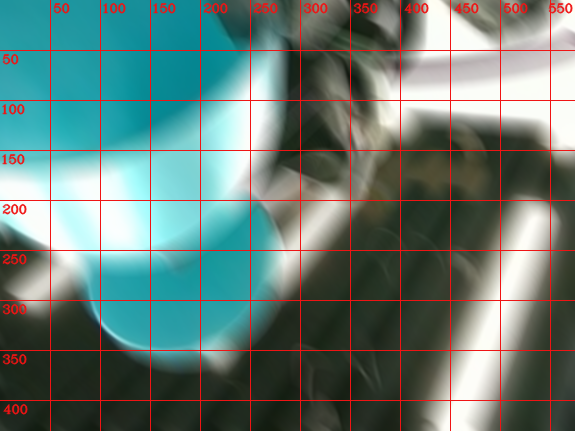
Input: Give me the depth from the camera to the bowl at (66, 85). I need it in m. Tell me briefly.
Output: Estimated at 0.15 m.
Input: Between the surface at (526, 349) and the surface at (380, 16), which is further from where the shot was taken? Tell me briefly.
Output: Farther: the surface at (526, 349)
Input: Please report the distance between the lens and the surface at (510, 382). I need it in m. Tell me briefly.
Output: Estimated at 2.15 m.
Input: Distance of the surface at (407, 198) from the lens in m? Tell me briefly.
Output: Around 3.06 m.
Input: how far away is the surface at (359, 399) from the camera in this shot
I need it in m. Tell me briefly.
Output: Depth: 2.22 m.
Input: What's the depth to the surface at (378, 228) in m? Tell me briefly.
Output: Estimated at 2.83 m.
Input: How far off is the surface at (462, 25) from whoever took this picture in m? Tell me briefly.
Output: That's 0.86 m.
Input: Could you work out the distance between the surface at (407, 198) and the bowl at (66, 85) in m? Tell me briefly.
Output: Somewhere around 2.96 m.
